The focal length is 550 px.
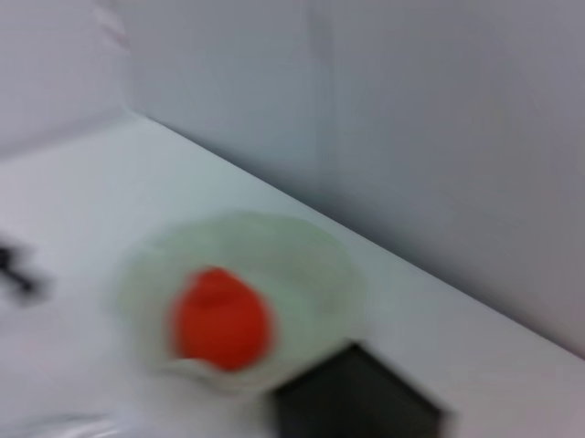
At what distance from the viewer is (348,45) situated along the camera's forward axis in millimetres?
531

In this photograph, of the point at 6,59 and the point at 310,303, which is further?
the point at 6,59

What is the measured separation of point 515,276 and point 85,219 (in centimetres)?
46.5

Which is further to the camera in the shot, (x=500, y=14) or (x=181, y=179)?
(x=181, y=179)

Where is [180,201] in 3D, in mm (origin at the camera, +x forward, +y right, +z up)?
(671, -143, 23)

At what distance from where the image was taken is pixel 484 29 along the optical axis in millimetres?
425

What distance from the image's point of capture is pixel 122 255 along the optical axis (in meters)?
0.584

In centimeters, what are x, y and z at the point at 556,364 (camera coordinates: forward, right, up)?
(45.6, 21.0, -11.8)

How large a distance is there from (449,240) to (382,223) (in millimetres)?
84

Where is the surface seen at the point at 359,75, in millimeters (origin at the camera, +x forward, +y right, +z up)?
(538, 59, 141)

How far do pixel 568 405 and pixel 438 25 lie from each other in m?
0.315

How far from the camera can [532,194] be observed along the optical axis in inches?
18.20

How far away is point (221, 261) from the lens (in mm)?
550

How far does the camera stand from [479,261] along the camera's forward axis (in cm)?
53.5

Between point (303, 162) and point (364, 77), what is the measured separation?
15.3 centimetres

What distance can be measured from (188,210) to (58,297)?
178 millimetres

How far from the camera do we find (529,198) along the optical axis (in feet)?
1.529

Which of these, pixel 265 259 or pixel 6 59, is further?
pixel 6 59

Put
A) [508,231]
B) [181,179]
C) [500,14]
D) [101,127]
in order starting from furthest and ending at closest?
1. [101,127]
2. [181,179]
3. [508,231]
4. [500,14]

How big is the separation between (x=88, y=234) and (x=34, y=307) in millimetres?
117

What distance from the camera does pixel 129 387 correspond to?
1.456 feet

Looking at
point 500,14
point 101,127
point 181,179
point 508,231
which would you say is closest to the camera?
point 500,14

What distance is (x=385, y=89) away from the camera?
0.524 meters
